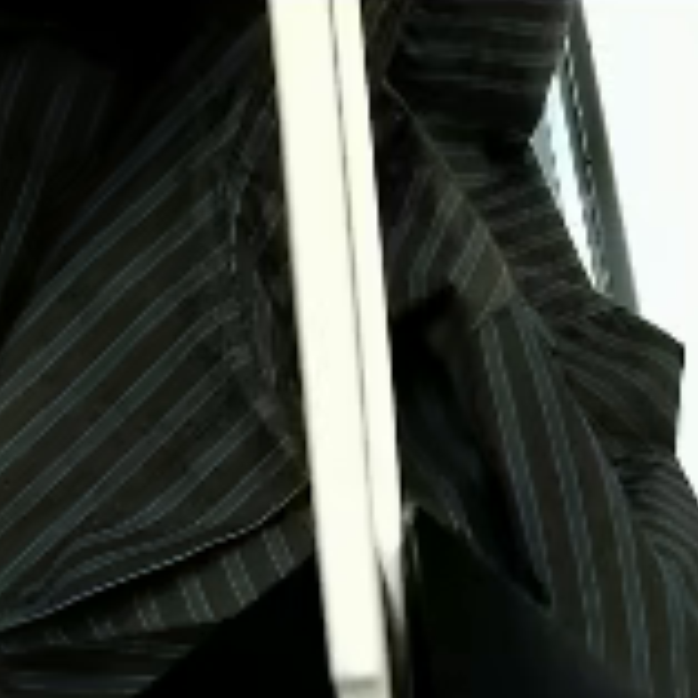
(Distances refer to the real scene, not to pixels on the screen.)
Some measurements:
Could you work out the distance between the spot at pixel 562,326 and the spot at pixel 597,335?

About 1.2 centimetres apart.

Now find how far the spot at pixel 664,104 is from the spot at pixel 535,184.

Around 8.2 centimetres, point to point.

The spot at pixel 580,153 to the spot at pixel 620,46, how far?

approx 5.4 centimetres

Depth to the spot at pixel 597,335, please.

Roughly 34.7 centimetres.

